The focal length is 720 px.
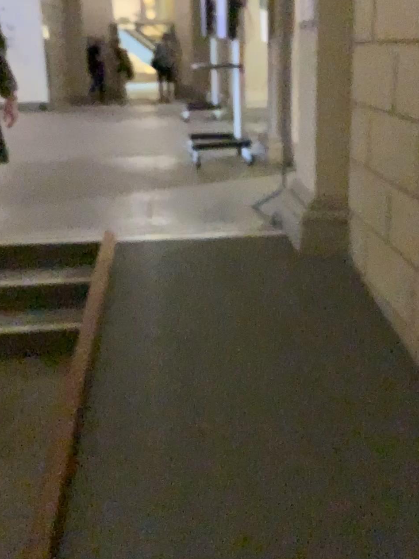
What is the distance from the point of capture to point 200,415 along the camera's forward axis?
2.47 meters

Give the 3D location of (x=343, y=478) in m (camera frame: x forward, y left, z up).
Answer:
(2.15, -0.40, -0.59)

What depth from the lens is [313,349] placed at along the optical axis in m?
2.88

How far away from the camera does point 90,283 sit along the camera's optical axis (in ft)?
11.3

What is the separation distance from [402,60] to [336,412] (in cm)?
135

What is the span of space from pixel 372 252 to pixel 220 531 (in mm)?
1676

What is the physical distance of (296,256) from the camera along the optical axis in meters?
3.76

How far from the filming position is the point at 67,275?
12.5 feet

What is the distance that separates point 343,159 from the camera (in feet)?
12.2

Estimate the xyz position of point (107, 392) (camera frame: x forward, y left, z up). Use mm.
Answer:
(2621, 364, -402)

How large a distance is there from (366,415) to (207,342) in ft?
2.53

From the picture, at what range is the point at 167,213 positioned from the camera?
457cm

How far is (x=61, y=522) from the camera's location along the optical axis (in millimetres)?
2028

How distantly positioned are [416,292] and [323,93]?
1412mm

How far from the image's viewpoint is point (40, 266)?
4.06 metres

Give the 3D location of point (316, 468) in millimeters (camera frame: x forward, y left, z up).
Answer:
(2198, -325, -571)
